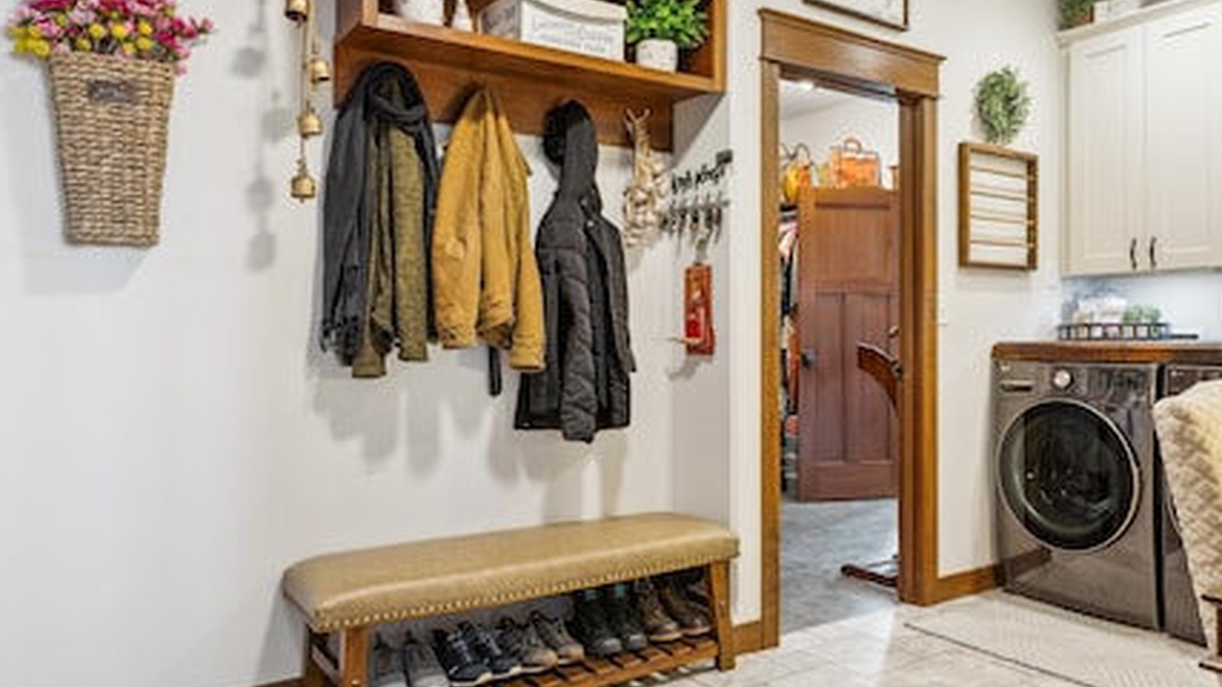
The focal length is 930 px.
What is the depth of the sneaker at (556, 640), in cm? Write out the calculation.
Edge pixels: (534, 610), (578, 662)
Real size across the line of sight: about 20.5 cm
Size in the image = sqrt((578 - 534)^2 + (662 - 610)^2) = 68 px
Depth = focal length * real size / size in the image = 930 * 20.5 / 68 = 280.4 cm
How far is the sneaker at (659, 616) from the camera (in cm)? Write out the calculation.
Edge pixels: (635, 581), (670, 643)
Real size across the line of sight: about 22.4 cm
Size in the image = sqrt((670 - 635)^2 + (643 - 581)^2) = 71 px
Depth = focal length * real size / size in the image = 930 * 22.4 / 71 = 293.4 cm
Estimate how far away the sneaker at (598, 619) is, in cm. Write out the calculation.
Edge pixels: (581, 591), (609, 657)
Real size across the line of sight: about 22.1 cm
Size in the image = sqrt((609 - 581)^2 + (657 - 591)^2) = 72 px
Depth = focal length * real size / size in the image = 930 * 22.1 / 72 = 285.5 cm
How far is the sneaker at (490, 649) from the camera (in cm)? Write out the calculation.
Edge pixels: (467, 620), (510, 677)
Real size across the line of sight: about 20.3 cm
Size in the image = sqrt((510 - 467)^2 + (677 - 620)^2) = 71 px
Depth = focal length * real size / size in the image = 930 * 20.3 / 71 = 265.9 cm
